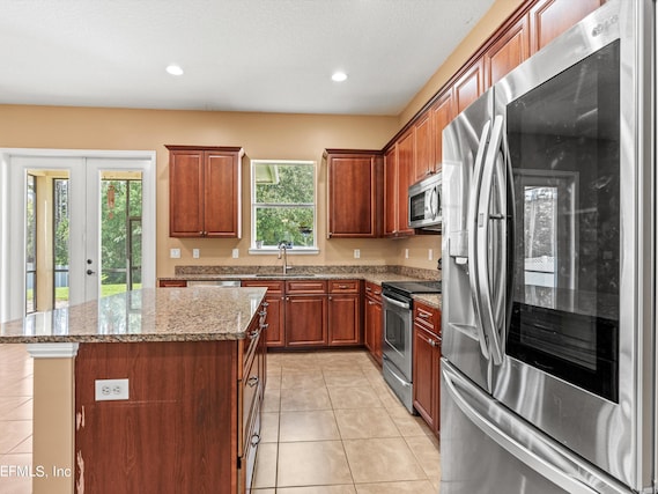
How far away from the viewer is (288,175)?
15.8 ft

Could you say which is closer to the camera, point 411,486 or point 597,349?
point 597,349

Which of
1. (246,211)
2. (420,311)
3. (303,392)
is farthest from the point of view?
(246,211)

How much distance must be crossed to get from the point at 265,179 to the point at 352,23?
233 cm

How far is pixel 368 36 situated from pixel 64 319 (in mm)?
3076

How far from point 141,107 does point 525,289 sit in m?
4.95

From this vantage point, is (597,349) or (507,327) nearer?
(597,349)

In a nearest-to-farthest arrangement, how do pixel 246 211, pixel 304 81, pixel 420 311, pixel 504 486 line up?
pixel 504 486, pixel 420 311, pixel 304 81, pixel 246 211

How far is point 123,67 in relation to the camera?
3547mm

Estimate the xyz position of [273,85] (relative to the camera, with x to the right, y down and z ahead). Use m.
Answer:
(-0.63, -1.81, 3.97)

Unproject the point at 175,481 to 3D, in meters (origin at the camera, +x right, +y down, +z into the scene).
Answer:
(-0.58, 0.89, 1.32)

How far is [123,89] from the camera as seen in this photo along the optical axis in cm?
401

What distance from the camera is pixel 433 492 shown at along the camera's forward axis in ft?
6.10

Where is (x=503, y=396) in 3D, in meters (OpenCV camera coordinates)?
(0.53, 0.46, 1.11)

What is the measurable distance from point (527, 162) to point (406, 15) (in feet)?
8.00

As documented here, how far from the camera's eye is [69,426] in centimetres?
127

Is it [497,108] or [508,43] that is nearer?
[497,108]

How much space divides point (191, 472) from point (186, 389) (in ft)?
1.03

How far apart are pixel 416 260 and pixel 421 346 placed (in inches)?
71.0

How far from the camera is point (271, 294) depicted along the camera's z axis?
4.12 metres

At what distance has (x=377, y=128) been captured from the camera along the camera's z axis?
4945 mm

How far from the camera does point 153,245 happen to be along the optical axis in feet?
14.9

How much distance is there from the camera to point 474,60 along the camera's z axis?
2.39 metres
